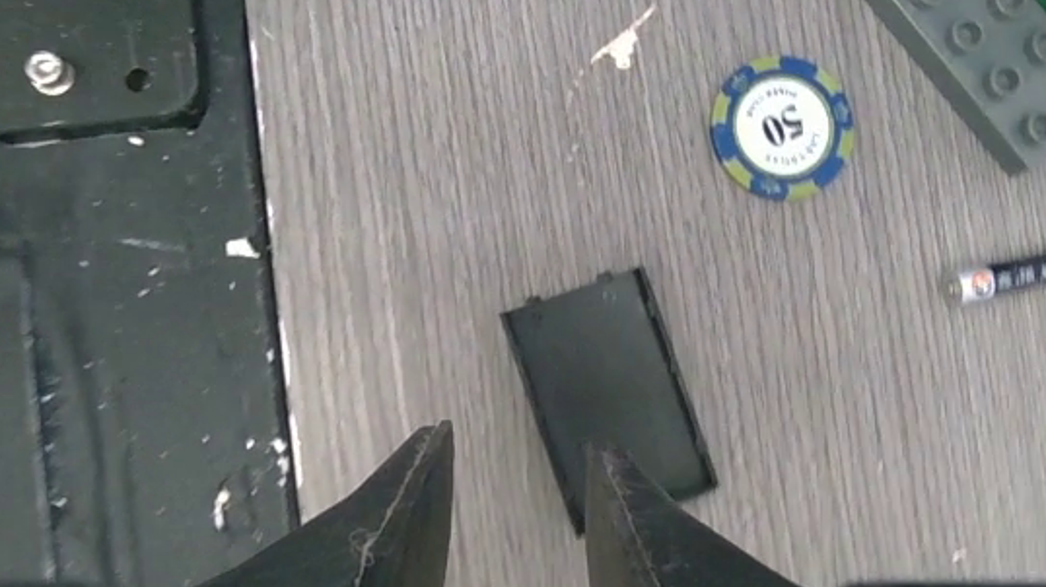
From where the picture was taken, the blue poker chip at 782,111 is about 227 millimeters away.
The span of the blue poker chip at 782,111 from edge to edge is 40 millimeters.
